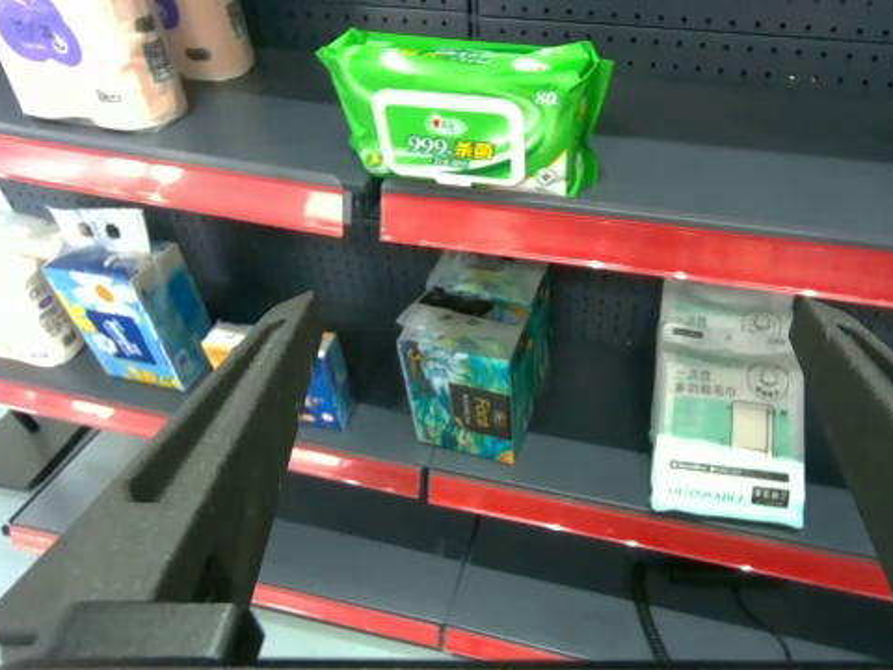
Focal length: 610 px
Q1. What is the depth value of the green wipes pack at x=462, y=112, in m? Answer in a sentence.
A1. The range from the camera to the green wipes pack at x=462, y=112 is 0.428 m.

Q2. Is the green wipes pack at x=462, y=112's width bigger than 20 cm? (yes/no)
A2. No.

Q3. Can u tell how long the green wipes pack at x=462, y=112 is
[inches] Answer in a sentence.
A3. Judging from the image, the green wipes pack at x=462, y=112 is about 7.5 in long.

